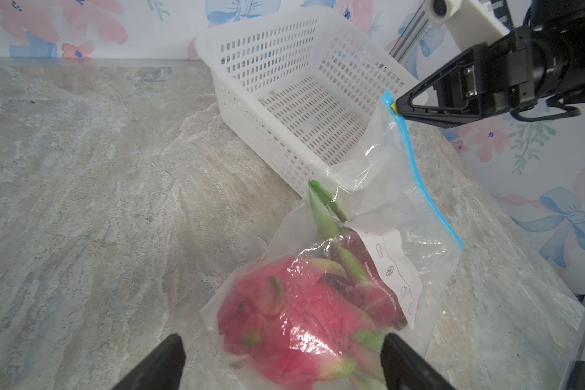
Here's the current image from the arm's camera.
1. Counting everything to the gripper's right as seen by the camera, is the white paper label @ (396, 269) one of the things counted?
yes
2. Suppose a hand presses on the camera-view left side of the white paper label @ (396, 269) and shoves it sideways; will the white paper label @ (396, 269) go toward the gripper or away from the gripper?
away from the gripper
